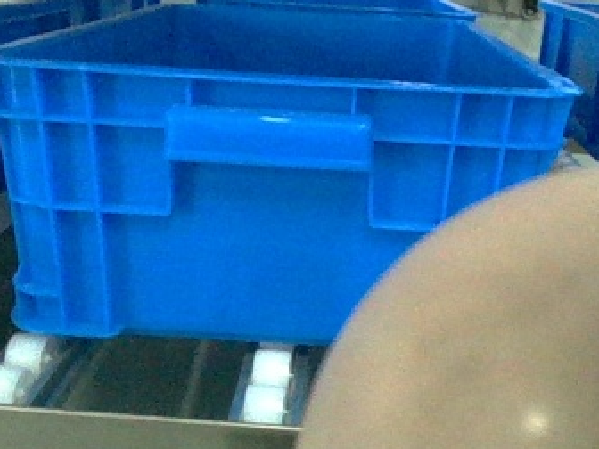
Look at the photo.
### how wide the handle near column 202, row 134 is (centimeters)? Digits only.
2.6

